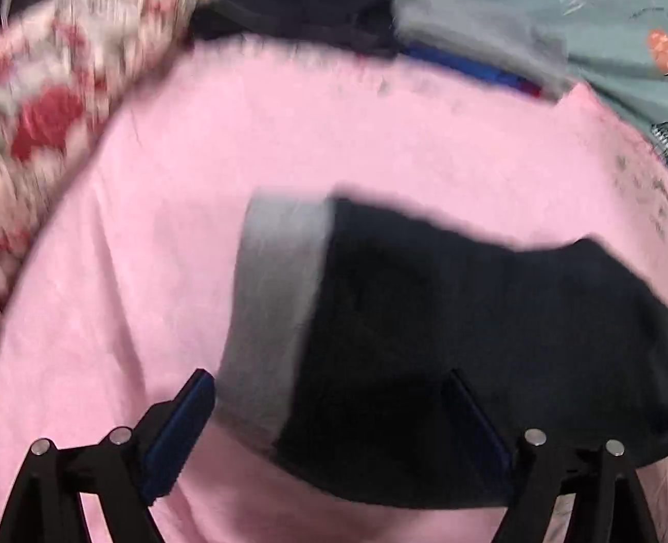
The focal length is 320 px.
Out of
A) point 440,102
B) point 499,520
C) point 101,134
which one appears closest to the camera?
point 499,520

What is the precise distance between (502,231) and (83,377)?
0.28m

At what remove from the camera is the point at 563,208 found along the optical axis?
233mm

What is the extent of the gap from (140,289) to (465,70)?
1.269ft

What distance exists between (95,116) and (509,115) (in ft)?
1.36

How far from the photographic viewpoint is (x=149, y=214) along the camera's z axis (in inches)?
6.83

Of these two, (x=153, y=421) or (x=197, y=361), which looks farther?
(x=197, y=361)

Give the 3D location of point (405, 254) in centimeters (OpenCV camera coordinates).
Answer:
(3.0, -0.7, 13.1)

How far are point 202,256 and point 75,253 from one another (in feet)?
0.30

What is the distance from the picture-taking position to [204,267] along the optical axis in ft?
0.53

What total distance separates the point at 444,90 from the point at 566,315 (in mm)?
259

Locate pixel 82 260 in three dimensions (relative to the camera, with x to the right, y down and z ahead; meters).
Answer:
(-0.156, -0.009, 0.151)

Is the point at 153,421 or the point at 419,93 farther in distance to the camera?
the point at 419,93

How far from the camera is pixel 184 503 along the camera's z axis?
0.10 metres

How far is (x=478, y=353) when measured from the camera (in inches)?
5.15

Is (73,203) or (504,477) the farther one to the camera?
(73,203)

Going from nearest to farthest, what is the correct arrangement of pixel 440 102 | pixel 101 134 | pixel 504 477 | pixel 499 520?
pixel 504 477 → pixel 499 520 → pixel 101 134 → pixel 440 102

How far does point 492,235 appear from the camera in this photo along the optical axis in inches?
7.94

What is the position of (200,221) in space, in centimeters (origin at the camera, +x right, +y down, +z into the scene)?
(-8.0, -3.1, 17.6)

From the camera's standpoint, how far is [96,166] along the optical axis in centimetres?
18.6

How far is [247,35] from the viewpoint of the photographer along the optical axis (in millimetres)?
282

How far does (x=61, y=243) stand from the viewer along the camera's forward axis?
0.15m

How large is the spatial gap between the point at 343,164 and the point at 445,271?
0.12 m
